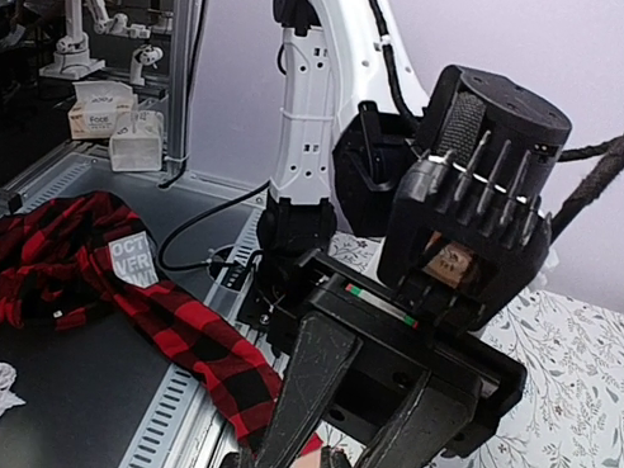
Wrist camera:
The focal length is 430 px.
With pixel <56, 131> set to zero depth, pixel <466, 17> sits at -183.3cm.
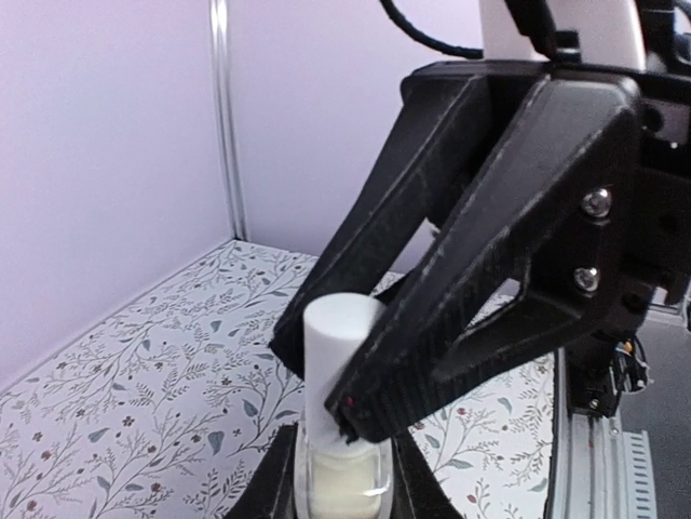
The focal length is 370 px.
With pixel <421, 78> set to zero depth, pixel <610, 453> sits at 20.6cm.
